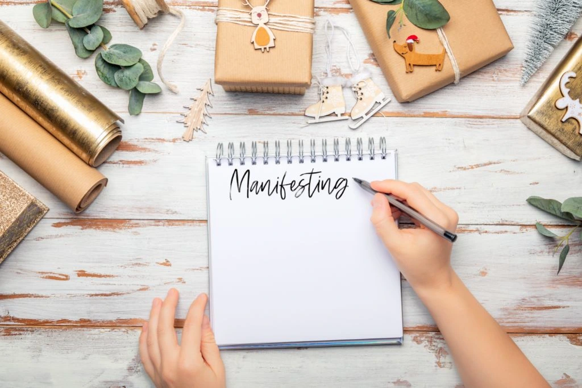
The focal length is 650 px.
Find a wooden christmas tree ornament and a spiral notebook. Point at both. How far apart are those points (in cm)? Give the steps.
Wooden christmas tree ornament: at (197, 112), depth ≈ 70.0 cm
Spiral notebook: at (299, 246), depth ≈ 69.7 cm
Gap in the image plane ≈ 18.0 cm
Depth gap = 70.0 - 69.7 = 0.3 cm
Straight-line distance = √(gap in the image plane² + depth gap²) = √(18.0² + 0.3²) = 18.0 cm
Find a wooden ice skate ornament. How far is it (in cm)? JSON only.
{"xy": [328, 89], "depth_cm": 70.2}
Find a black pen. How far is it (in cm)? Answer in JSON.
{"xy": [410, 213], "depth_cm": 64.5}
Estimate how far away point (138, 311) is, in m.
0.706
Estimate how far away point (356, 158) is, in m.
0.696
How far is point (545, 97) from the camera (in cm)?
68.5
